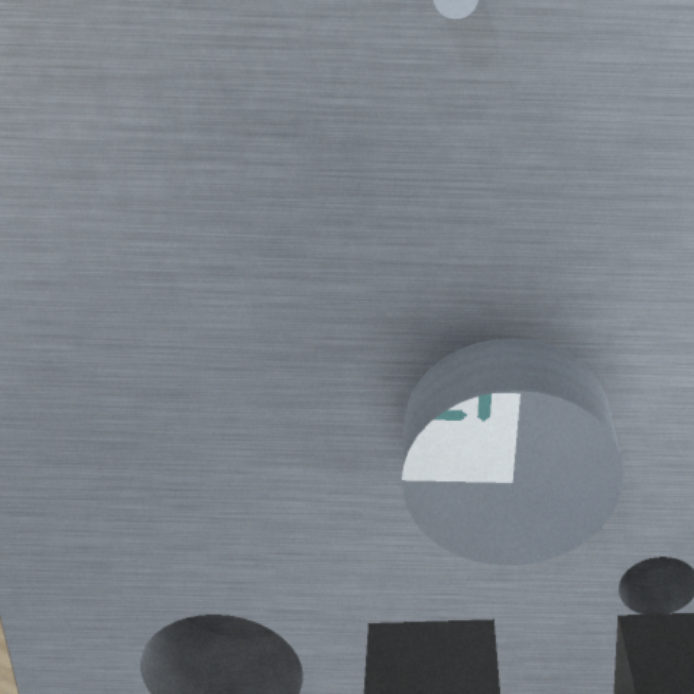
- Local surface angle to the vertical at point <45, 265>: 90 degrees
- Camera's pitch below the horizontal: 58 degrees
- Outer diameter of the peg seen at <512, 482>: 3 cm
